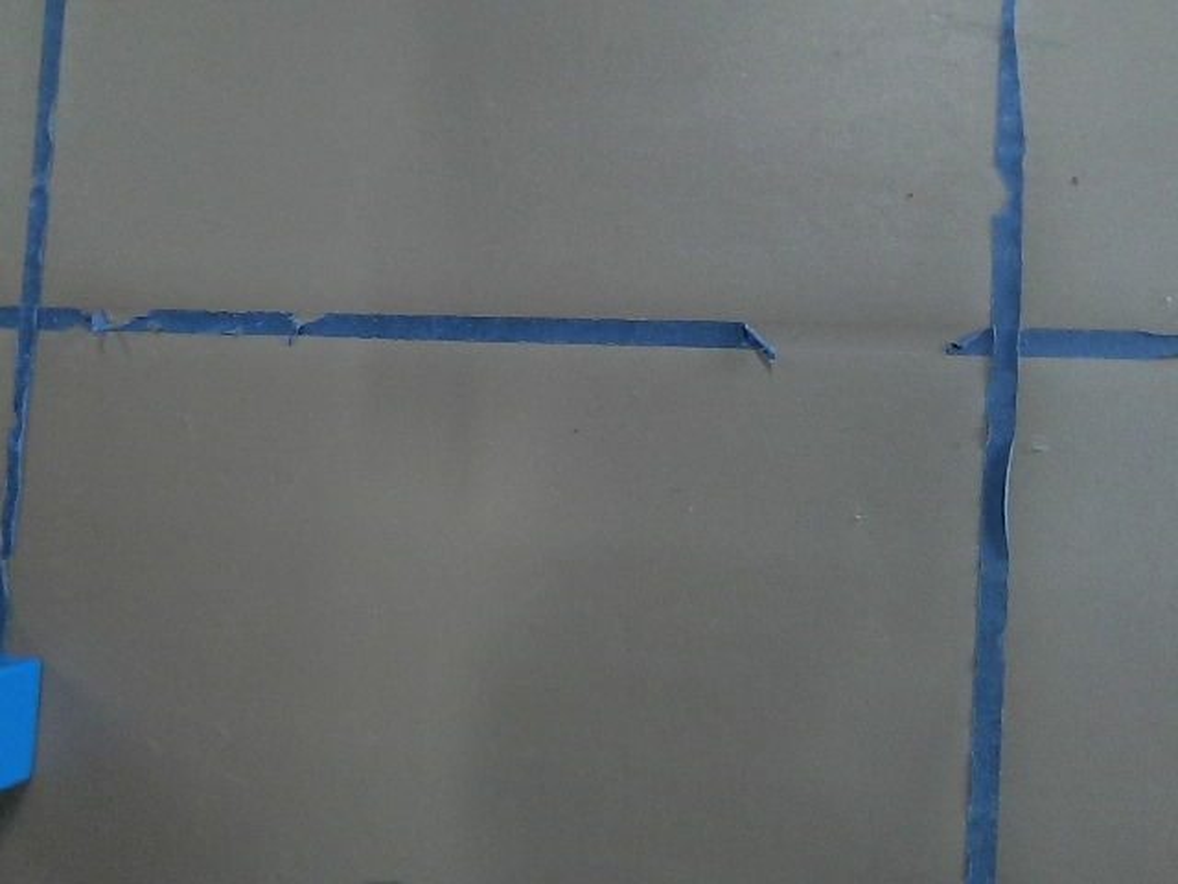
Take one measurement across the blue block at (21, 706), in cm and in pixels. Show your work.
True span ≈ 5.0 cm
Endpoints: (21, 660), (21, 781)
Apparent span = 781 - 660 = 121 px
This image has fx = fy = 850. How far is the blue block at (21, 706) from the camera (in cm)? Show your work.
Depth = focal length * true span / apparent span = 850 * 5.0 / 121 = 35.1 cm
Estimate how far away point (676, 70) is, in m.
0.324
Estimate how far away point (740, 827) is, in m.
0.304
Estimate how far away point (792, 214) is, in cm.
31.4
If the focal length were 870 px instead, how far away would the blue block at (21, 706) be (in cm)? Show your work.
Depth = focal length * true span / apparent span = 870 * 5.0 / 121 = 36.0 cm
